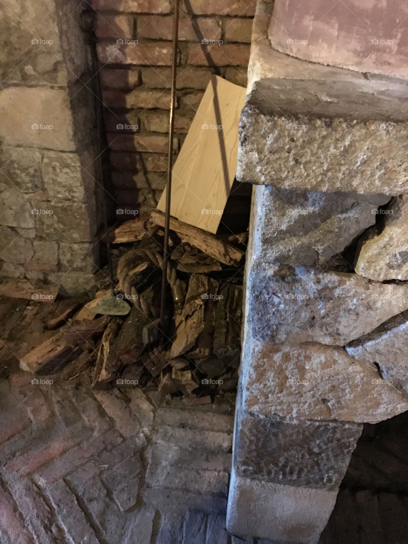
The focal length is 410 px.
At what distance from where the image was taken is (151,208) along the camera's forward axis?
10.1 ft

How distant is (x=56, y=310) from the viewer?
118 inches

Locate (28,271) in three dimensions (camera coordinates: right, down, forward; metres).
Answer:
(-1.30, 0.00, 3.07)

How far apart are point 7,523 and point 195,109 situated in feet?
8.39

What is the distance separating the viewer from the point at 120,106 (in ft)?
8.70

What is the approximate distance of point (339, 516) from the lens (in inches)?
87.7

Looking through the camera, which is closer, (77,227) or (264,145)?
(264,145)

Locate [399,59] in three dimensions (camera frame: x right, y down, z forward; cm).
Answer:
(49, -53, 103)

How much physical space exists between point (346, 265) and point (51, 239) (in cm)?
228

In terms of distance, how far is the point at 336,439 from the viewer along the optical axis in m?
1.51

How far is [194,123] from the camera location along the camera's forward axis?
2652 millimetres

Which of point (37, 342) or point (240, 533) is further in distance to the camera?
point (37, 342)

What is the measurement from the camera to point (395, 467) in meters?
2.44

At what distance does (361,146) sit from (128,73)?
2073mm

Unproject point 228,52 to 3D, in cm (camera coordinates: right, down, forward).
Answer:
(15, -131, 245)

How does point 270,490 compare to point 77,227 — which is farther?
point 77,227

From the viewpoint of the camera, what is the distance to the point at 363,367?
1284mm

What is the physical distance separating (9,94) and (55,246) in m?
1.01

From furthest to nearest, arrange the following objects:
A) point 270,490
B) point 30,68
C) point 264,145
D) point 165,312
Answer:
point 165,312, point 30,68, point 270,490, point 264,145

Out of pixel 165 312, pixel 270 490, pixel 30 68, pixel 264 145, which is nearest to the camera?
pixel 264 145

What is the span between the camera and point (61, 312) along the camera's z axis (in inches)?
117

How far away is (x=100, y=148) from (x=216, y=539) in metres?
2.38

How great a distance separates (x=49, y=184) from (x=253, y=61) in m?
1.83
